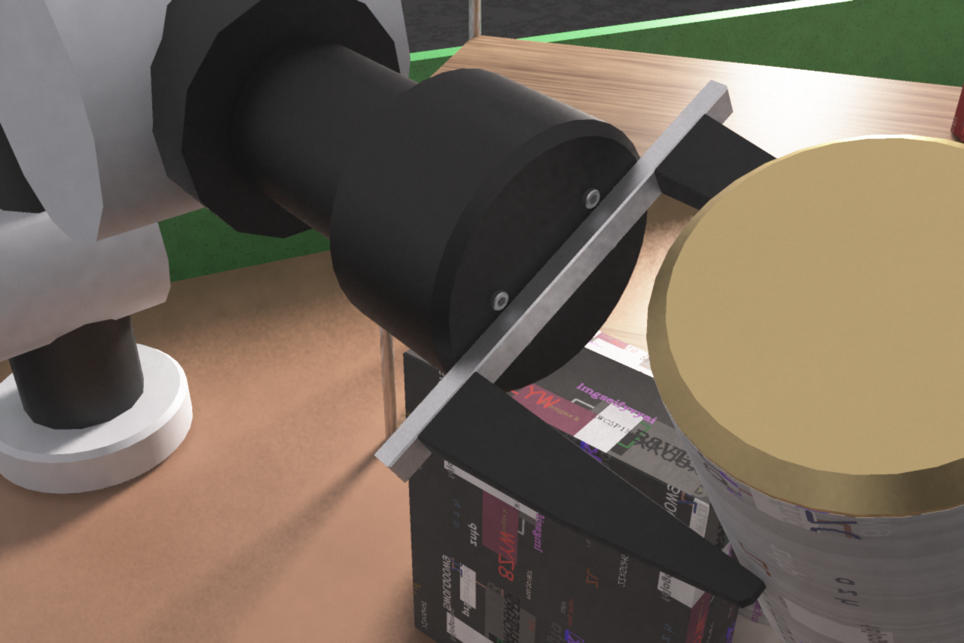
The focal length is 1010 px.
### Are the camera and point (x=171, y=394) separated by more than 1.7 m?
a. No
b. Yes
a. No

### For point (x=625, y=252) and point (x=711, y=379), how much farther from the camera is the first?
a. 0.057 m
b. 0.039 m
c. 0.118 m
d. 0.082 m
c. 0.118 m

### How far would I have to move to get from point (x=625, y=252) to point (x=711, y=379) in a straight line?
a. 0.121 m
b. 0.251 m
a. 0.121 m

